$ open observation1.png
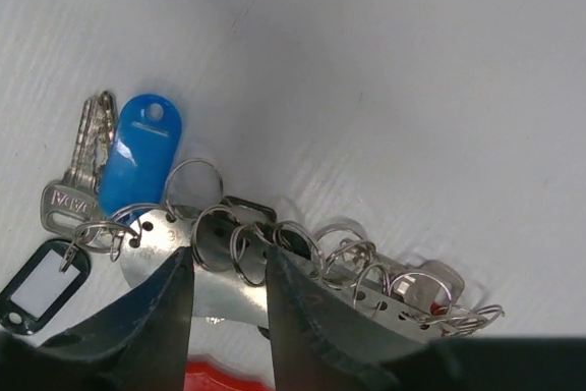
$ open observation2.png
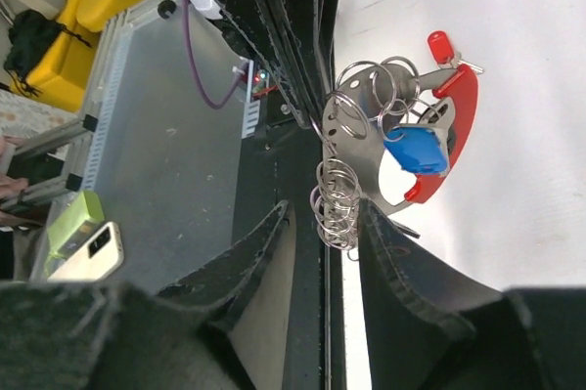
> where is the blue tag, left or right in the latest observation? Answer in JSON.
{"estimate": "right"}
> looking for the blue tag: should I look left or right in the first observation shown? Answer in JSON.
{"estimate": "left"}
